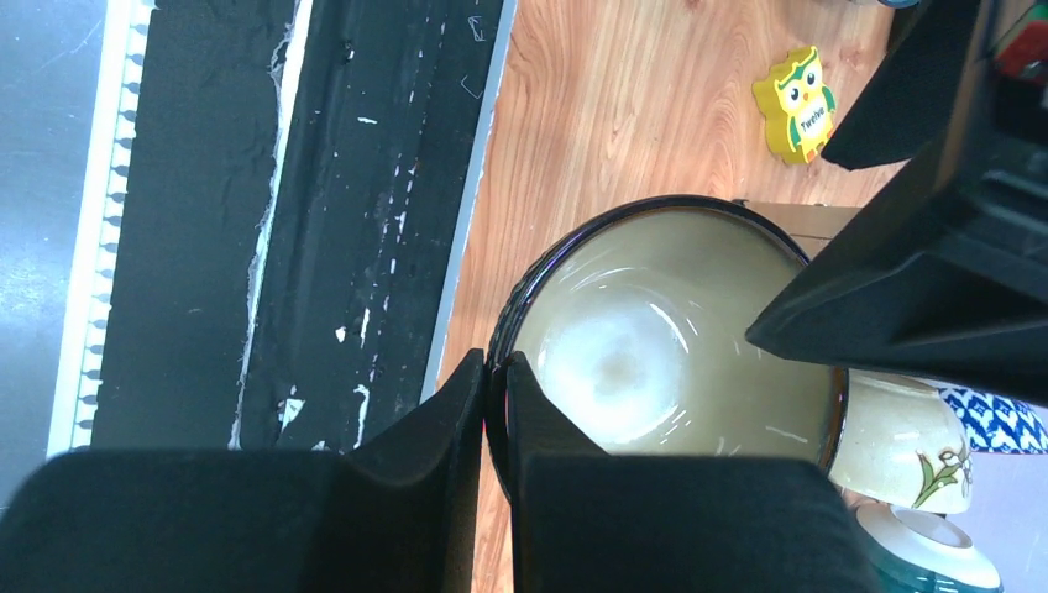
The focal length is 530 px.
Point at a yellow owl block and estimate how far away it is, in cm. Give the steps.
Pixel: (795, 98)
Endpoints: (784, 62), (812, 160)
Size in pixels = √((812 - 784)² + (160 - 62)²) = 102 px
Physical size ≈ 7.1 cm
Distance = focal length × physical size / size in pixels = 530 × 7.1 / 102 = 36.9 cm
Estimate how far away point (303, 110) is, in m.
0.236
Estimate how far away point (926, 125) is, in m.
0.155
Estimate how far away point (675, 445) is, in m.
0.189
